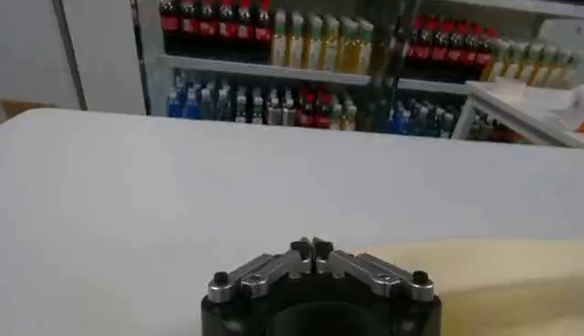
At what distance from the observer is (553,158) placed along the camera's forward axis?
0.624 m

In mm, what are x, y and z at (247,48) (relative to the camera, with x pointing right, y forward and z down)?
(-188, 1246, -511)

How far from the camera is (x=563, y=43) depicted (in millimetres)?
1495

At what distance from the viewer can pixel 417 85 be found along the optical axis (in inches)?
51.38

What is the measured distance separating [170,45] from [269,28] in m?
0.407

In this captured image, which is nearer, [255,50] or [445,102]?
[255,50]

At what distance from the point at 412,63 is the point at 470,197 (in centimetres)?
104.0

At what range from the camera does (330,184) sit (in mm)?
440

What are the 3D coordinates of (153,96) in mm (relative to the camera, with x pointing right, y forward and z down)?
(-563, 1212, -307)

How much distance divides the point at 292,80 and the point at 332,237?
1.231 metres

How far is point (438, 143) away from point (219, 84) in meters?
1.068

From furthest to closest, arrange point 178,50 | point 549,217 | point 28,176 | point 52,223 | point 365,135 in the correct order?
point 178,50, point 365,135, point 549,217, point 28,176, point 52,223

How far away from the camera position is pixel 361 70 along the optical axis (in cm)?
130.3

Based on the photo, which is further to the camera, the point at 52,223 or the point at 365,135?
the point at 365,135

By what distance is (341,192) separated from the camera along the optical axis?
1.404 feet

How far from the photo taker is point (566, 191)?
51.0 centimetres

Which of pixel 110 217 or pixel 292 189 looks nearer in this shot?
pixel 110 217

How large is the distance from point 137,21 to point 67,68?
41.22 inches

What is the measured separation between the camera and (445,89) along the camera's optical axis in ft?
4.315

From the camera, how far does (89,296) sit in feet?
0.818

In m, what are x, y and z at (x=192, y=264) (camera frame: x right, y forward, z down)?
(-0.097, 0.291, 0.089)

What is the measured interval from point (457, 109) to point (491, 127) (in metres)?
0.176

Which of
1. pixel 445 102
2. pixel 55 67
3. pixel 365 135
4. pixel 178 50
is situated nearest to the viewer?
pixel 365 135
